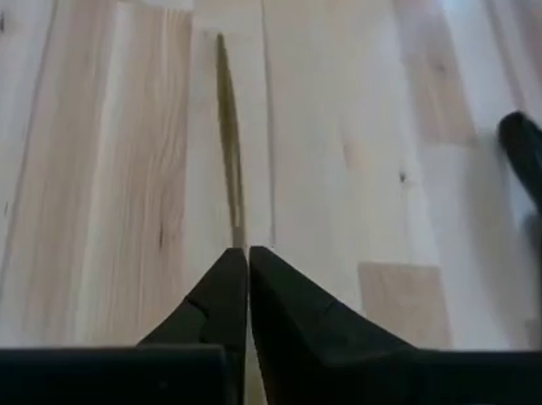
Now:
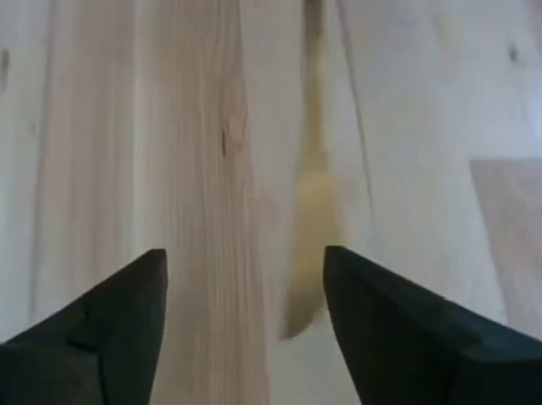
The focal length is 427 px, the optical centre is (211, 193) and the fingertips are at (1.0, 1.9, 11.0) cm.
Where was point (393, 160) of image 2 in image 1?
[296, 258]
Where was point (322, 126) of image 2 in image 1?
[243, 225]
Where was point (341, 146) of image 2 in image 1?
[256, 240]
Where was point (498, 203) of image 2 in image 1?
[377, 299]
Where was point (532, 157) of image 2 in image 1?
[407, 264]
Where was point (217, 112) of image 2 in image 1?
[158, 206]
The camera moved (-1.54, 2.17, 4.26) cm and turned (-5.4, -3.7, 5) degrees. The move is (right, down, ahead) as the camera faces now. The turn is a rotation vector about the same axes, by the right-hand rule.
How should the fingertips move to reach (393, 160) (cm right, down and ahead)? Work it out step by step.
In image 1: (296, 258)
Lens distortion: small
With the camera's turn undone = (296, 258) rotated by (5.4, 3.7, -5) degrees = (328, 209)
Shift in x = 328 − 393 = -65 px
Pixels from centre = 328 − 211 = 117 px
Depth = (focal length × move right − pixels from centre × move ahead) ÷ shift = (427 × (-1.54) − 117 × 4.26) ÷ (-65) = (-657.58 − 498.42) ÷ (-65) = -1156 ÷ (-65) = 17.8 cm
Right of the camera = (x − centre x) × depth ÷ focal length = (393 − 211) × 17.8 ÷ 427 = 7.6 cm
Down from the camera = (y − centre y) × depth ÷ focal length = (160 − 193) × 17.8 ÷ 427 = -1.4 cm
From the fingertips = (right, down, depth) − fingertips = (7.6, -1.4, 17.8) − (1.0, 1.9, 11.0) = (6.6, -3.3, 6.8) cm
Would the fingertips close on that exact spot? no
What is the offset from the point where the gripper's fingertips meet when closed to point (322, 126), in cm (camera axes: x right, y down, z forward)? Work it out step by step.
In image 1: (243, 225)
Lens distortion: small
With the camera's turn undone = (243, 225) rotated by (5.4, 3.7, -5) degrees = (272, 181)
Shift in y = 181 − 126 = 55 px
Pixels from centre = 181 − 193 = -12 px
Depth = (focal length × move down − pixels from centre × move ahead) ÷ shift = (427 × 2.17 − (-12) × 4.26) ÷ 55 = (926.59 − (-51.12)) ÷ 55 = 977.71 ÷ 55 = 17.8 cm
Right of the camera = (x − centre x) × depth ÷ focal length = (322 − 211) × 17.8 ÷ 427 = 4.6 cm
Down from the camera = (y − centre y) × depth ÷ focal length = (126 − 193) × 17.8 ÷ 427 = -2.8 cm
From the fingertips = (right, down, depth) − fingertips = (4.6, -2.8, 17.8) − (1.0, 1.9, 11.0) = (3.6, -4.7, 6.8) cm
Would the fingertips close on that exact spot? no
